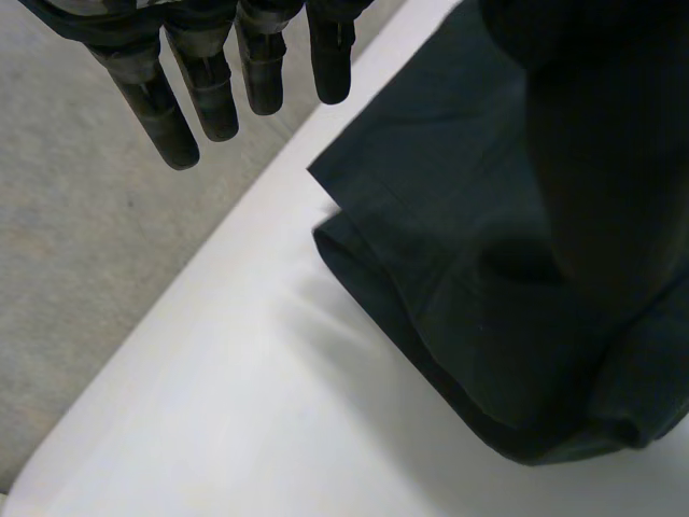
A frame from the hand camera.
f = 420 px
The actual distance between point (397, 57) and point (52, 373) is close to 57.3 centimeters.
Point (193, 348) appears at a camera distance of 39.4 centimeters.
The depth of point (52, 373) is 50.4 centimeters.
From point (143, 137) to point (266, 236) it is 20.7 centimeters.
Point (397, 57) sits 52.8 centimeters from the camera.
